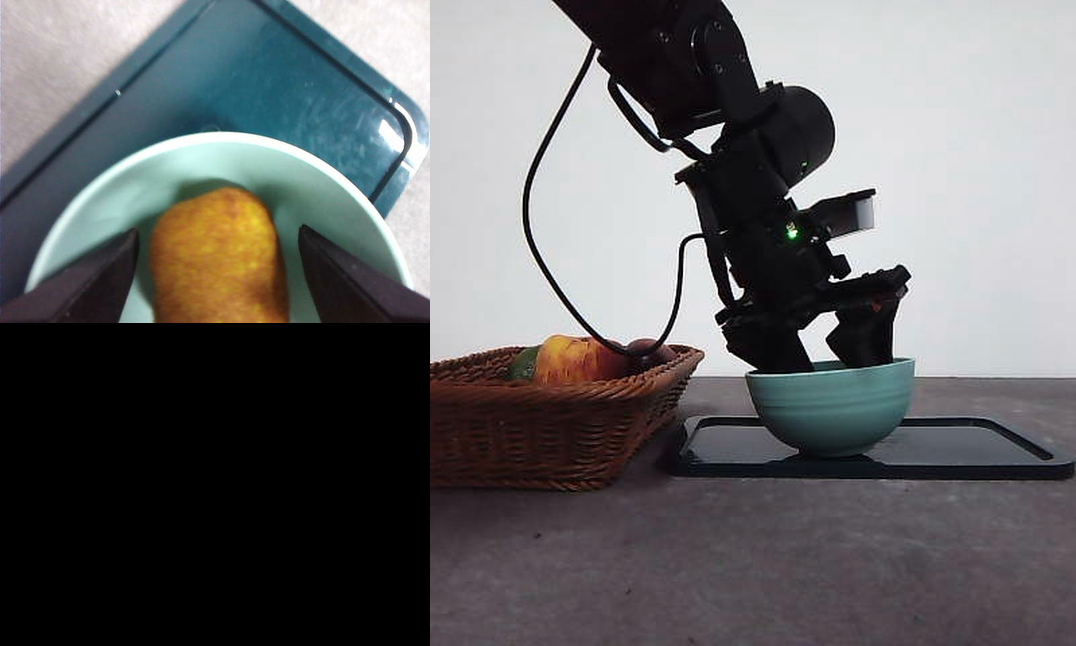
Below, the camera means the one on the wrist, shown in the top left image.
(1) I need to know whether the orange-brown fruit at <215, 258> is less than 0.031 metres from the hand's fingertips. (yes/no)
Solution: yes
